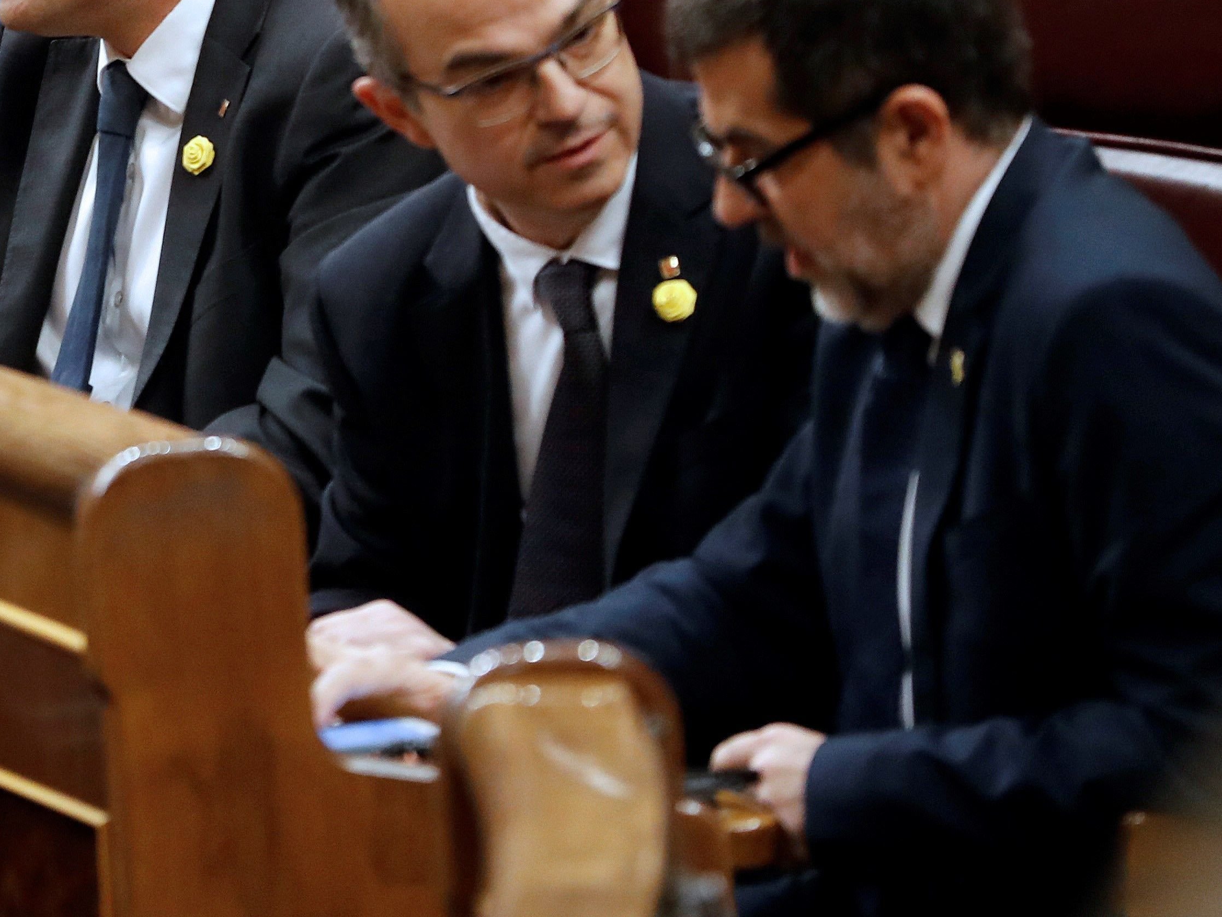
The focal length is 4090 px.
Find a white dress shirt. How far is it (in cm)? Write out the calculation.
Position in the image: (936, 323)
Endpoints: (906, 727), (1025, 119)
Size in pixels = sqrt((1025 - 906)^2 + (727 - 119)^2) = 620 px
True size: about 31.9 cm
Depth = focal length * true size / size in pixels = 4090 * 31.9 / 620 = 210.4 cm
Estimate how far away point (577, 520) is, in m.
2.314
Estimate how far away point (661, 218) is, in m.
2.310
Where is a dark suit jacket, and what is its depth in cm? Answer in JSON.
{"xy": [212, 212], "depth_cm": 270.4}
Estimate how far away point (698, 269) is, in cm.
230.0
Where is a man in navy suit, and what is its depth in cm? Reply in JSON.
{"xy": [490, 266], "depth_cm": 235.8}
